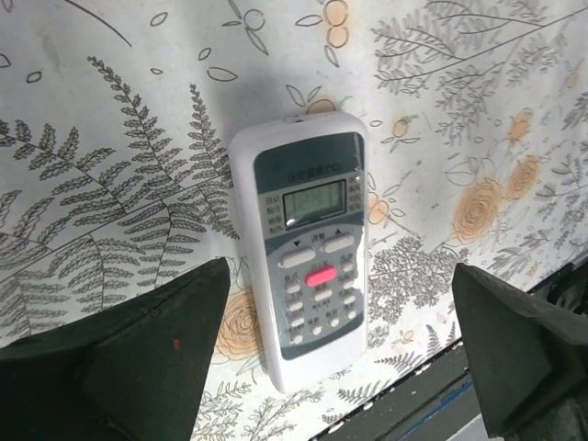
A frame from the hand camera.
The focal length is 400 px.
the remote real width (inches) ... 2.1
